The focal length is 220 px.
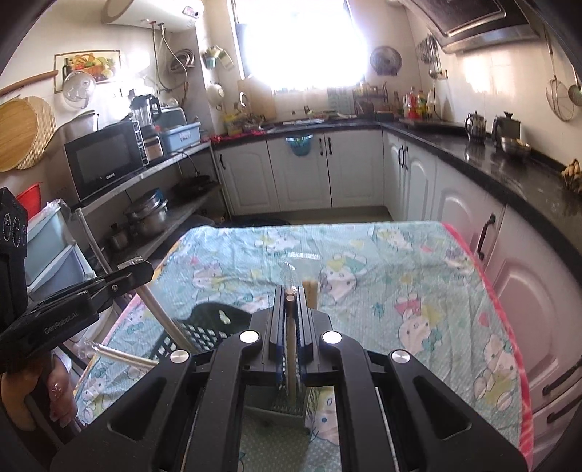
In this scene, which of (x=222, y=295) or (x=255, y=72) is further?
(x=255, y=72)

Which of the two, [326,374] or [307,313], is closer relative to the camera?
[326,374]

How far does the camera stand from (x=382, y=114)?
1.43m

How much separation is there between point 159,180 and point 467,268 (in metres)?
1.85

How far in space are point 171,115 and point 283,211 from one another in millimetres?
1185

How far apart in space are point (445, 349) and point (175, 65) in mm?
2260

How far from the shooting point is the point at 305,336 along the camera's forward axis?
0.08m

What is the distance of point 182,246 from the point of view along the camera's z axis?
0.60 metres

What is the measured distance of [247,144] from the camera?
4.996 ft

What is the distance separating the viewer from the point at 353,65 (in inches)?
59.20

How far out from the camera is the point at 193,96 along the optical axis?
5.033 feet

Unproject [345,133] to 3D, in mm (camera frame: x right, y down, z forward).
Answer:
(385, -717, 1373)

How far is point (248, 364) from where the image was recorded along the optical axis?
2.70 inches

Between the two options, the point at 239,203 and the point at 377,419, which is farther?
the point at 239,203

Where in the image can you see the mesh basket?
(204, 332)

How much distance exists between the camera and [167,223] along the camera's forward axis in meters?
1.16

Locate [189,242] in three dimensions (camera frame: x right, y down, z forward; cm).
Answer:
(-29.2, 1.1, 61.0)

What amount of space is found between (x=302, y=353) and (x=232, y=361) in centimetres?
2.5
